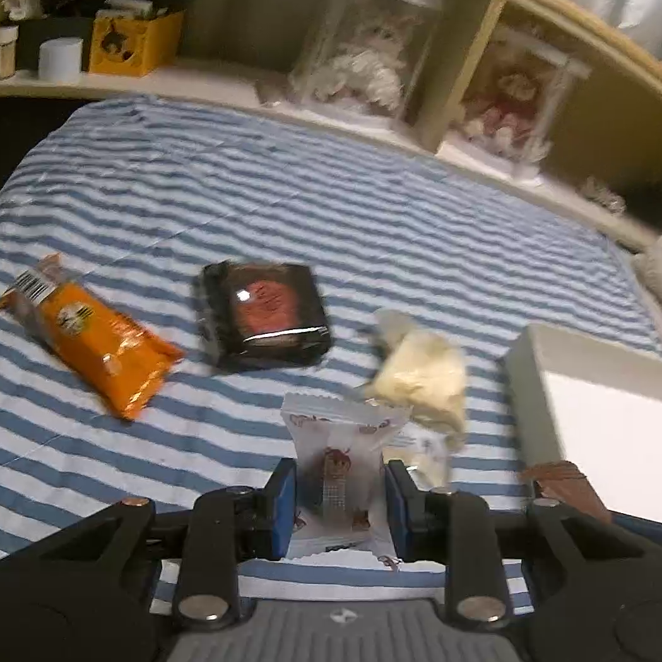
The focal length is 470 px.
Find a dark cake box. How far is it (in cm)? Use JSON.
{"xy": [264, 314], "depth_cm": 29.8}
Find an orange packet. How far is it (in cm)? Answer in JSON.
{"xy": [113, 351], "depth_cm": 24.2}
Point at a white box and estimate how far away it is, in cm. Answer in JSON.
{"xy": [618, 411], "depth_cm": 41.2}
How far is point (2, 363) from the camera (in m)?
0.224
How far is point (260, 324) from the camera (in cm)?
29.3
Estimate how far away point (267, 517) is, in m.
0.104
